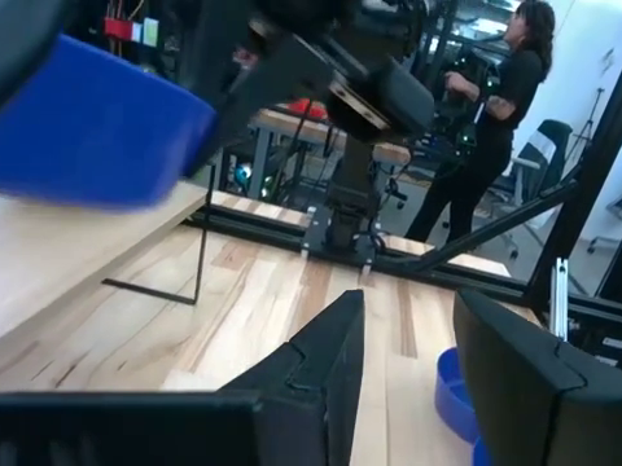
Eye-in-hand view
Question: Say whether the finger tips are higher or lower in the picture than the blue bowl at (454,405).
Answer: Higher.

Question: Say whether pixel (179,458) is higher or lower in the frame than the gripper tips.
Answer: Lower.

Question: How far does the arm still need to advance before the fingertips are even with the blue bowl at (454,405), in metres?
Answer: 0.249 metres.

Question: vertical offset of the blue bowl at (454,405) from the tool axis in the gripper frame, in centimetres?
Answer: 25.4 centimetres down.

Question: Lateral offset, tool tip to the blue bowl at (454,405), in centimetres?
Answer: 7.0 centimetres right.

